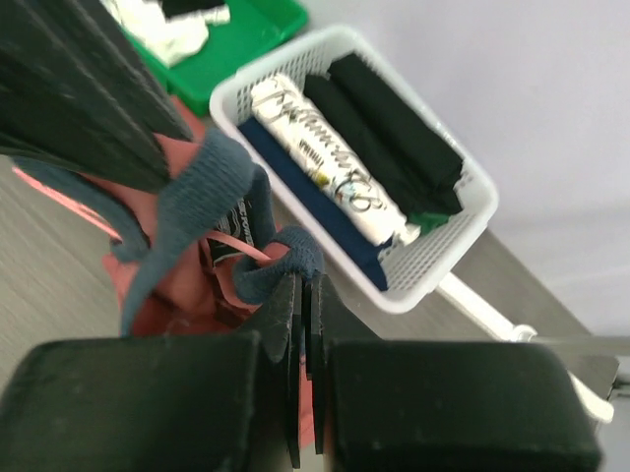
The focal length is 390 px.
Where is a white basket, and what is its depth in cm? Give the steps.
Location: (414, 267)
Opposite edges: (267, 55), (452, 265)
Apparent span = sqrt((452 - 267)^2 + (265 - 55)^2) = 280 px
Actual span ≈ 35.4 cm
Depth = focal length * actual span / apparent span = 390 * 35.4 / 280 = 49.3 cm
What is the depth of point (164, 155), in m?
0.092
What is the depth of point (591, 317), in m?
0.638
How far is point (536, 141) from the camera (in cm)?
49.7
